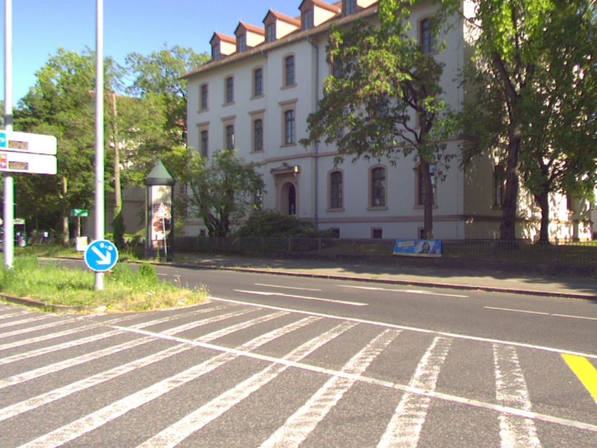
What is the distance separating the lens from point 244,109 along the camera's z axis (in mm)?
43111

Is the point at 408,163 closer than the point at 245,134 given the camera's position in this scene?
Yes

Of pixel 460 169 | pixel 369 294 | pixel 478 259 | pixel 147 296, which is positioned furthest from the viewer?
pixel 460 169

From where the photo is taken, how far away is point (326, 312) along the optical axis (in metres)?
11.0

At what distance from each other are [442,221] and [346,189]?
745 cm

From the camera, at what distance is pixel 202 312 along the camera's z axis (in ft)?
36.3

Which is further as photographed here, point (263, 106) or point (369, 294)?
point (263, 106)

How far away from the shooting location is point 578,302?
523 inches

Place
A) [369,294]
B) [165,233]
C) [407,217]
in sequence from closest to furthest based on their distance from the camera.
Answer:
1. [369,294]
2. [407,217]
3. [165,233]

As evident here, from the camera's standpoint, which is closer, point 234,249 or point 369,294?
point 369,294

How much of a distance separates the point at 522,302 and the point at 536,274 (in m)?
6.43

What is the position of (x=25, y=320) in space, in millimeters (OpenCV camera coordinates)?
(-4519, 1575, 10608)

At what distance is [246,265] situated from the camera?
30.0 metres

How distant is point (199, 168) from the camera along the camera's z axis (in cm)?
3865

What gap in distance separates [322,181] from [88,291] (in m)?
25.3

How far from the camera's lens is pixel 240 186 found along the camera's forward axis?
4010 cm

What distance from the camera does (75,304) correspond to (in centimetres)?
1120

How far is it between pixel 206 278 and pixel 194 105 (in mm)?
28482

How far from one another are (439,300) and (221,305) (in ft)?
17.4

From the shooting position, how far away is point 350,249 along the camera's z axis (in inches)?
1190

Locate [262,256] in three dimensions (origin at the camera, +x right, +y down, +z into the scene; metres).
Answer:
(-1.84, 1.72, 32.51)

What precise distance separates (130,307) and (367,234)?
77.8 feet

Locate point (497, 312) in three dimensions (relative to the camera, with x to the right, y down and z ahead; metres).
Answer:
(3.83, 1.67, 10.91)
